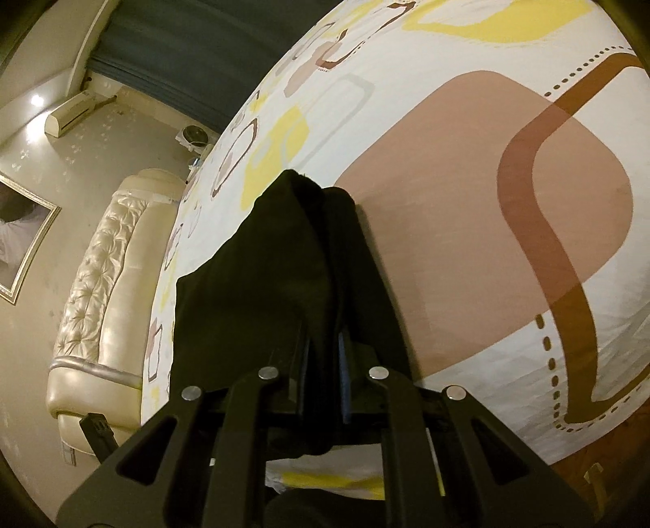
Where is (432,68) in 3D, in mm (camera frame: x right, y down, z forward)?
(100, -183, 167)

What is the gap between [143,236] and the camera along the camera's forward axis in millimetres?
1288

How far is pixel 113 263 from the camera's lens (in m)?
1.088

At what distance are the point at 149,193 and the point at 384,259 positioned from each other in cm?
194.5

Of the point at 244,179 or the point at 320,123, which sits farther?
the point at 244,179

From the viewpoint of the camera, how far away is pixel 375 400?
66 millimetres

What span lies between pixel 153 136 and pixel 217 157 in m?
2.173

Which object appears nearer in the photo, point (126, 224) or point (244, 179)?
point (244, 179)

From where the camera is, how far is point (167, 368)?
530 mm

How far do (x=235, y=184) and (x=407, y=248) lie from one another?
18.65 inches

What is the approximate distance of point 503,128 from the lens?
0.106 metres

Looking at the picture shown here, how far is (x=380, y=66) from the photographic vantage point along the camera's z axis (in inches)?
9.25

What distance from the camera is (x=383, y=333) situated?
0.115m

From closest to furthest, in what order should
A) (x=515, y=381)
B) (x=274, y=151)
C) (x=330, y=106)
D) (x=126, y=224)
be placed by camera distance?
(x=515, y=381), (x=330, y=106), (x=274, y=151), (x=126, y=224)

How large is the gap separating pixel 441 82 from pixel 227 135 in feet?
4.011

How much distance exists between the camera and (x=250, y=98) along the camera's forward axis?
1.124m

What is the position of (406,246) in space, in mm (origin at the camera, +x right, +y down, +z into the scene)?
(46, -9, 139)
